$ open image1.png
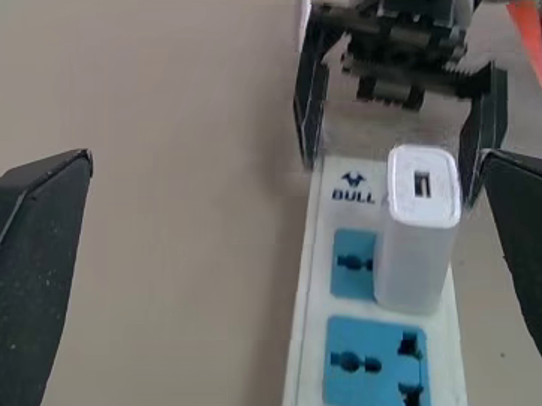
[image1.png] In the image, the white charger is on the right.
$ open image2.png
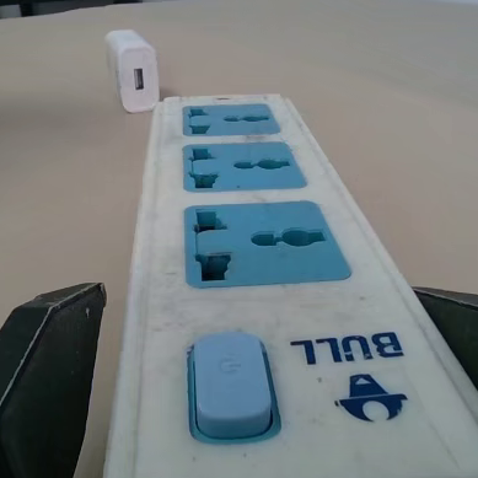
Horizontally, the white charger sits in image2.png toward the left.
